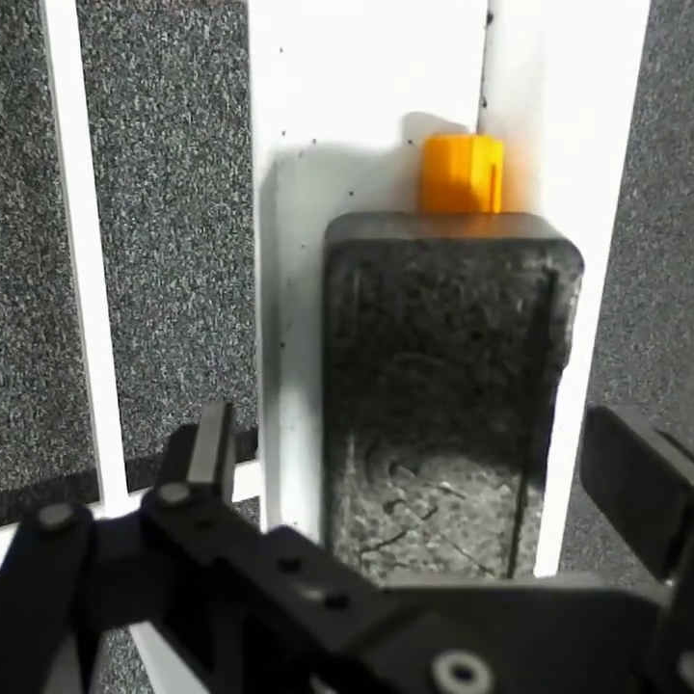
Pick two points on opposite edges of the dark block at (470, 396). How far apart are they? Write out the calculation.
True size ≈ 4.9 cm
Endpoints: (324, 396), (554, 397)
Size in the image = √((554 - 324)² + (397 - 396)²) = 230 px
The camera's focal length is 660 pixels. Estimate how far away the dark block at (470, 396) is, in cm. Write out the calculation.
Depth = focal length × true size / size in the image = 660 × 4.9 / 230 = 14.1 cm
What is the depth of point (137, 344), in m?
0.97
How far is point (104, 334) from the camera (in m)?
0.80
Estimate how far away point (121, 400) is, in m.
0.99
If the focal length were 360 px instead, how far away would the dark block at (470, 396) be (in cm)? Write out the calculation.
Depth = focal length × true size / size in the image = 360 × 4.9 / 230 = 7.7 cm
